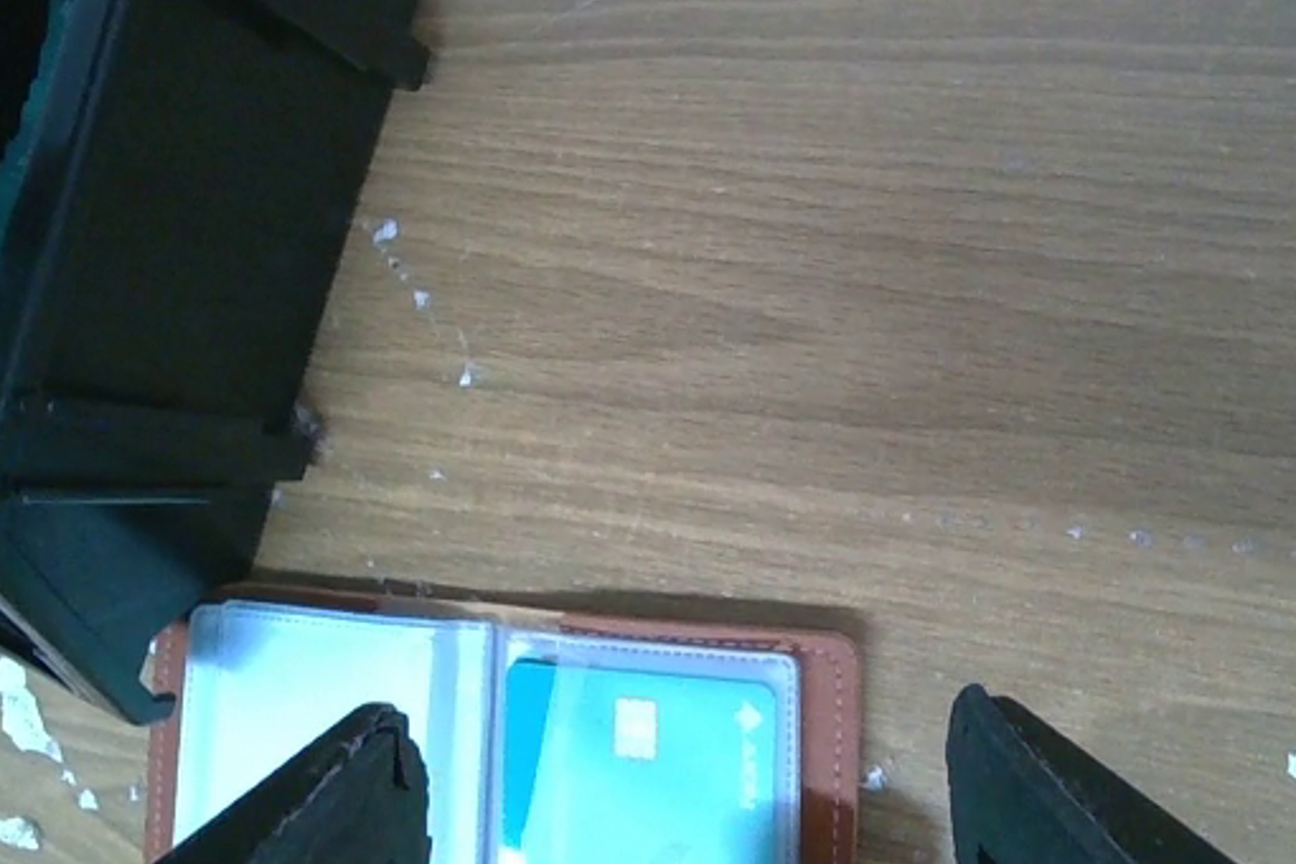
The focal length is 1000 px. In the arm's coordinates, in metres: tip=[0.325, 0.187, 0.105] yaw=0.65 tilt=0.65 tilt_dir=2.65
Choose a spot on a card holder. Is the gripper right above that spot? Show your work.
Card holder: at (433, 654)
Going straight down, the gripper lands at: (837, 654)
Error right in the picture ≈ -0.082 m
Error up in the picture ≈ -0.002 m
Picture right, in the arm's axes = (cos(yaw), sin(yaw)) = (cos(0.65), sin(0.65)) = (0.796, 0.605)
Picture up, in the arm's axes = (-sin(yaw), cos(yaw)) = (-0.605, 0.796)
Move = error right · picture right + error up · picture up = -0.082 · (0.796, 0.605) + (-0.002) · (-0.605, 0.796) = (-0.064, -0.051) m
New position = tip + move = (0.325, 0.187) + (-0.064, -0.051) = (0.261, 0.136) m
Distance to move = √((-0.064)² + (-0.051)²) = 0.082 m
Lined up (within 0.02 m)? 0.082 ≥ 0.02, so no
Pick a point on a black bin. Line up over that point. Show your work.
Black bin: at (138, 19)
Going straight down, the gripper lands at: (837, 654)
Error right in the picture ≈ -0.093 m
Error up in the picture ≈ 0.101 m
Picture right, in the arm's axes = (cos(yaw), sin(yaw)) = (cos(0.65), sin(0.65)) = (0.796, 0.605)
Picture up, in the arm's axes = (-sin(yaw), cos(yaw)) = (-0.605, 0.796)
Move = error right · picture right + error up · picture up = -0.093 · (0.796, 0.605) + 0.101 · (-0.605, 0.796) = (-0.135, 0.024) m
New position = tip + move = (0.325, 0.187) + (-0.135, 0.024) = (0.190, 0.211) m
Distance to move = √((-0.135)² + 0.024²) = 0.137 m
Lined up before moving (within 0.02 m)? 0.137 ≥ 0.02, so no
